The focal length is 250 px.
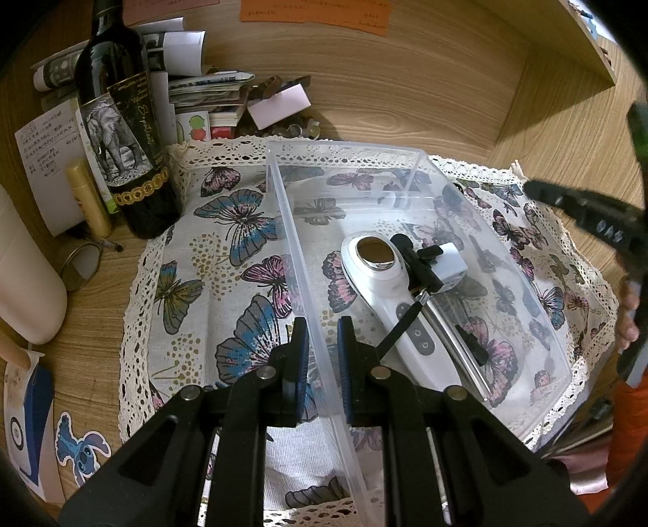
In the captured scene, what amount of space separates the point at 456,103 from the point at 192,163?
0.45m

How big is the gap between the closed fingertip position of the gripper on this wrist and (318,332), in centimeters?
2.9

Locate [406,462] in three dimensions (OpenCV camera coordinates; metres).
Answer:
(0.019, 0.046, 0.041)

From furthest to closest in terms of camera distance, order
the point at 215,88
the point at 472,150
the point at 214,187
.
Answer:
the point at 472,150 > the point at 214,187 > the point at 215,88

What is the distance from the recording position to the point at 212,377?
140 millimetres

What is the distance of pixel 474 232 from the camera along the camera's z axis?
18.0cm

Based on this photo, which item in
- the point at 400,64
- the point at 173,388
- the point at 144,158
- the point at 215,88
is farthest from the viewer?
the point at 400,64

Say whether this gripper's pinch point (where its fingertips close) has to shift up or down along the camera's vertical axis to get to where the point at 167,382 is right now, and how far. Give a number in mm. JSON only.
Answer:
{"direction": "down", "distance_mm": 47}

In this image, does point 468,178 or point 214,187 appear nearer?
point 214,187

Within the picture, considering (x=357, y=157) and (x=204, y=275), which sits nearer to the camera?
(x=204, y=275)

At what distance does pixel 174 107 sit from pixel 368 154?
0.660ft

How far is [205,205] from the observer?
238 mm

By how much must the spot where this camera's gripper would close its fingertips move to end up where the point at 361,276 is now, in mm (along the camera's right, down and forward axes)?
(25, -25, 35)

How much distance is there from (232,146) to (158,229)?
0.12 meters

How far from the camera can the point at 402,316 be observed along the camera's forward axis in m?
0.16

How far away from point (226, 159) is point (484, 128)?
0.50 m

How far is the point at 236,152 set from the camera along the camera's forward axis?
0.25m

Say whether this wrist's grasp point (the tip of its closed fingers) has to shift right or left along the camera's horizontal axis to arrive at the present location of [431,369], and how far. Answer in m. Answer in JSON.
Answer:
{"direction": "right", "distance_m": 0.072}

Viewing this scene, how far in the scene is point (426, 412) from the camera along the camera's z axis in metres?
0.06

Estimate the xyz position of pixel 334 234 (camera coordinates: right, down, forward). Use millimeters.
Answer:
(11, -27, 237)

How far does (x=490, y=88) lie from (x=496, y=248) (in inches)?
15.97

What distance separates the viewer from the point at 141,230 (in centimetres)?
20.4

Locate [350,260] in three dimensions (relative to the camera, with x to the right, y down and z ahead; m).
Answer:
(0.019, -0.001, 0.169)

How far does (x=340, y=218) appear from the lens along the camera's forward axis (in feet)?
0.83

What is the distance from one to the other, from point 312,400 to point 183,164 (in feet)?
0.87

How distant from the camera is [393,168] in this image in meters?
0.23

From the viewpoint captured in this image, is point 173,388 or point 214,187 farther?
point 214,187
